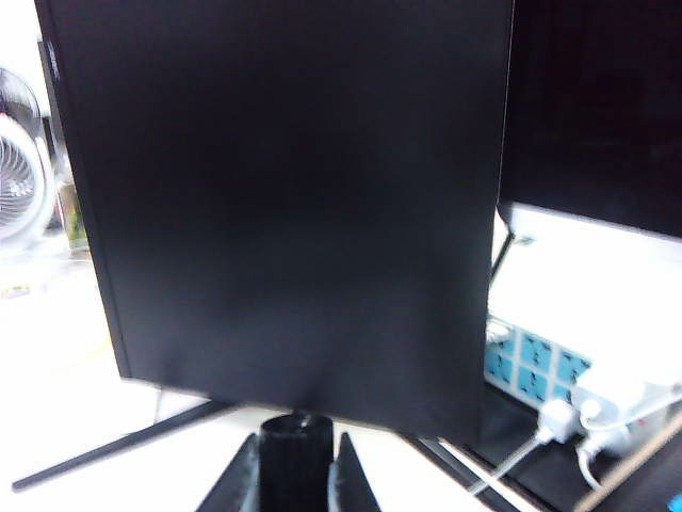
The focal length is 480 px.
Of the two, pixel <127, 278> and pixel <531, 273>, the one nearest the camera is pixel <127, 278>.
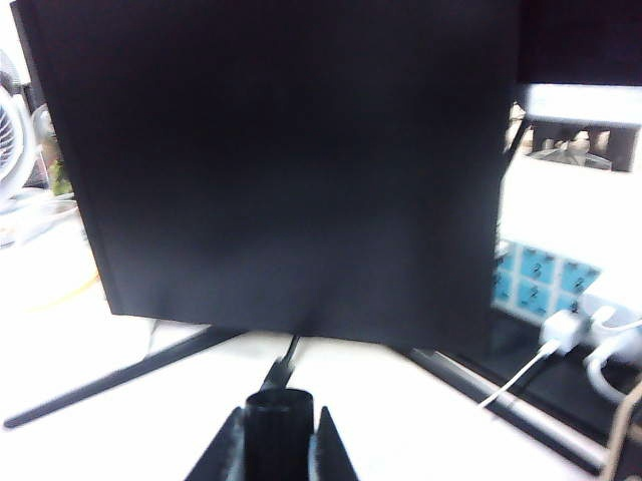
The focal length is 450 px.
Of the two, pixel <300, 402> and pixel <152, 405>, the one nearest the camera is pixel <300, 402>.
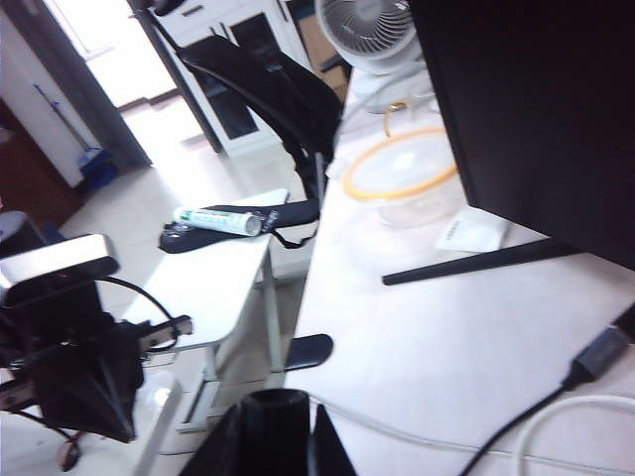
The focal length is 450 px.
Of the two, pixel <593, 211> and pixel <192, 109>, the one nearest the camera is pixel <593, 211>.
